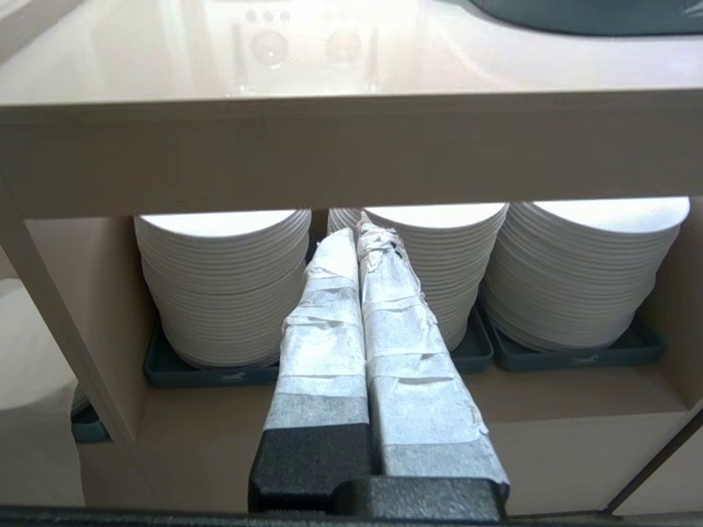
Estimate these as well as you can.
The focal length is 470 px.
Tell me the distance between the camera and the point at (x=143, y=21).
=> About 18.3 in
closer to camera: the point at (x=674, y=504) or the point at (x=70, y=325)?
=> The point at (x=70, y=325)
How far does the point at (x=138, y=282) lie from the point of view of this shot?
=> About 26.0 in
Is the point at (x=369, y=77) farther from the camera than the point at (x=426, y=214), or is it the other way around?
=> The point at (x=426, y=214)
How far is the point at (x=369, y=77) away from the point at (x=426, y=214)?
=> About 9.5 in
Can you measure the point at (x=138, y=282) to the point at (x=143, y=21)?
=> About 13.8 in
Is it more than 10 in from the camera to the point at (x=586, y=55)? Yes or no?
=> Yes
